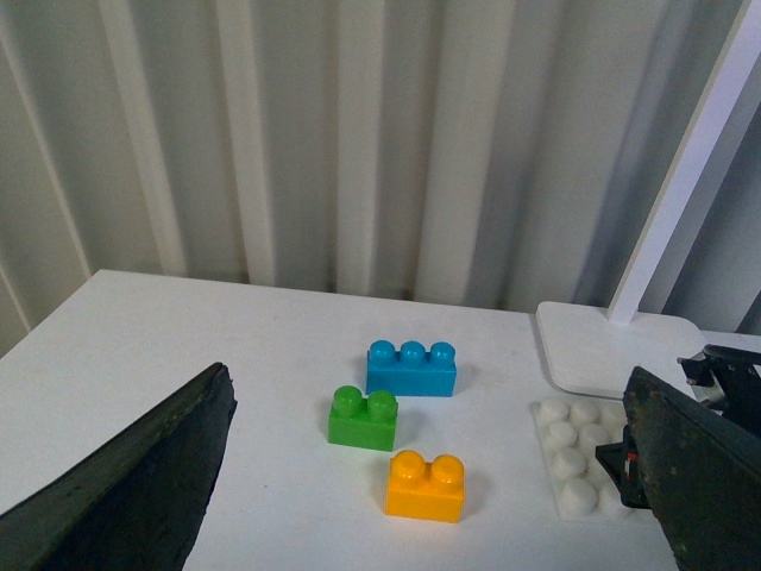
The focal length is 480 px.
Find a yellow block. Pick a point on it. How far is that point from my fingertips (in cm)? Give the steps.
Where the fingertips would meet: pixel (427, 378), depth ≈ 10.2 cm
Yellow block: pixel (423, 490), depth ≈ 38.2 cm
Forward = object depth - fingertip depth = 38.2 - 10.2 = 28.0 cm
Right of the fingertips ≈ 2.6 cm
Down from the fingertips ≈ 14.2 cm
Distance = √(forward² + right² + down²) = √(28.0² + 2.6² + 14.2²) = 31.5 cm
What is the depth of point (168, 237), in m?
0.703
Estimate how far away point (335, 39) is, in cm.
56.7
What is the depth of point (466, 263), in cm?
67.9
